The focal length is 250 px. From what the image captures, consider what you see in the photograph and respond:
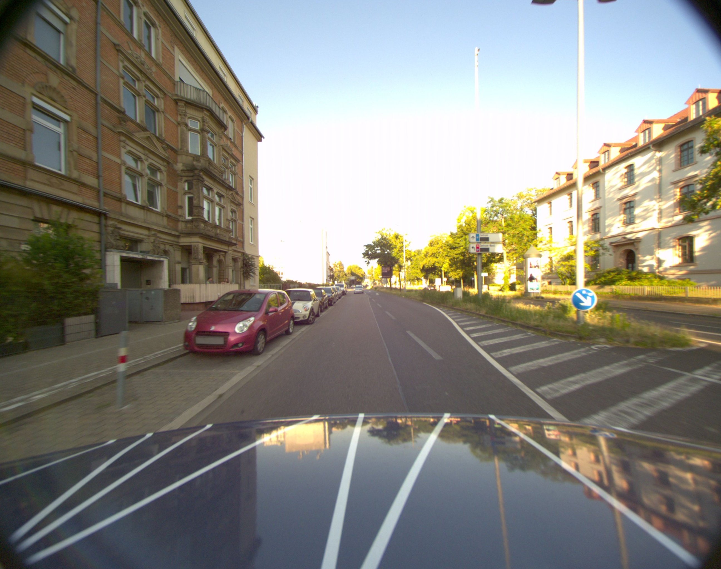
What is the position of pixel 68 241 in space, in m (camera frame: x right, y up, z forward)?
(-7.45, 1.17, 6.41)

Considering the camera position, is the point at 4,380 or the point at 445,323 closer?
the point at 4,380

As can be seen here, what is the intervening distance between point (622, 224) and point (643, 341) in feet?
93.1

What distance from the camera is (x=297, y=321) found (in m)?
9.73

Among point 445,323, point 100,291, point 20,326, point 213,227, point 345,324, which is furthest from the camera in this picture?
point 213,227

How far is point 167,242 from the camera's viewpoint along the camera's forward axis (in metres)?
13.1

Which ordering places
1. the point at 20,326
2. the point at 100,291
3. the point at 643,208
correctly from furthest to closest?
the point at 643,208 → the point at 100,291 → the point at 20,326

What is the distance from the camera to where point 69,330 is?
20.1 feet

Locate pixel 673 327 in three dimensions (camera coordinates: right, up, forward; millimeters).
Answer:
(11179, -1452, 9096)

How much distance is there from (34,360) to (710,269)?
3591 centimetres

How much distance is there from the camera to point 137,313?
900 centimetres

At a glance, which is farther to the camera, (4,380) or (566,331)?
(566,331)

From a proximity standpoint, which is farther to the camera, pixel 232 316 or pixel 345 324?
pixel 345 324

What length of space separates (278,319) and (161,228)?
35.0 feet

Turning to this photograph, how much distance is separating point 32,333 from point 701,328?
1971 centimetres

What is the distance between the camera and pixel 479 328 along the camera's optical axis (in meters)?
8.68

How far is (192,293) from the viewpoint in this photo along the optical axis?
13264 mm

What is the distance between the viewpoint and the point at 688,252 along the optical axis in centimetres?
2240

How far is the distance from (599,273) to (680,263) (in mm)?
5001

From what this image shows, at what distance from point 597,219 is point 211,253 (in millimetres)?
38697

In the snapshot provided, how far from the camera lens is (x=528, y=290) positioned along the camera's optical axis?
25810mm

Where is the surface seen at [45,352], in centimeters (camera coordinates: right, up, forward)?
(-712, -147, 570)

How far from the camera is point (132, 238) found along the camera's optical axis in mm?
11301
